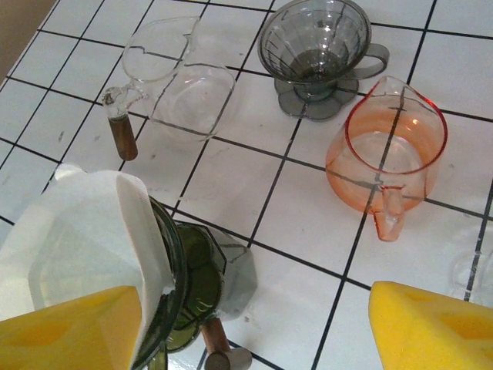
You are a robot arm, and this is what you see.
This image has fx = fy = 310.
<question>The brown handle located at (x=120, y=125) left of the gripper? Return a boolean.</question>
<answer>True</answer>
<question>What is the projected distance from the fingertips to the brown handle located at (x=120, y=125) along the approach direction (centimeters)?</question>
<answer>24 cm.</answer>
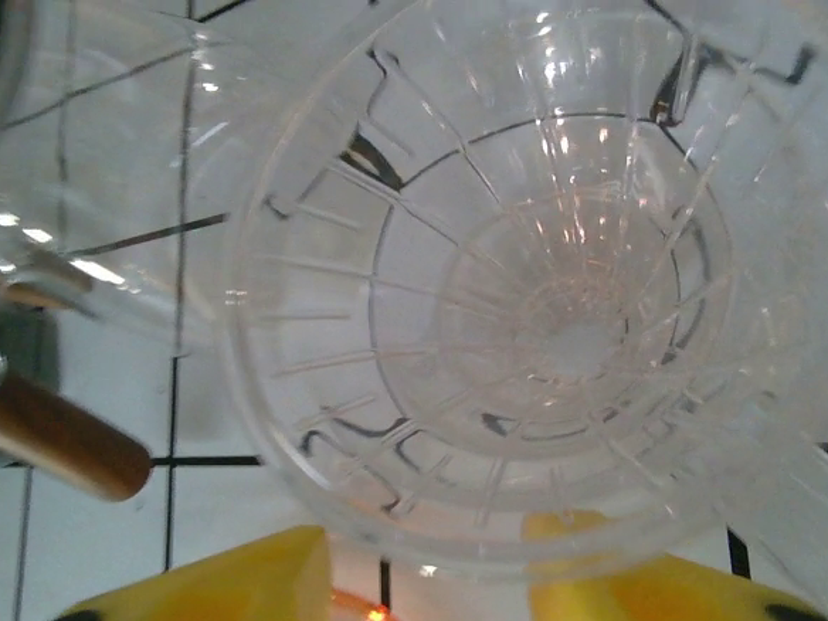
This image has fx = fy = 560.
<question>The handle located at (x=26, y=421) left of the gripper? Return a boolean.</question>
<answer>True</answer>
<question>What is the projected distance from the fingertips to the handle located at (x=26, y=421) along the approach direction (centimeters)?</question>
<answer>6 cm.</answer>
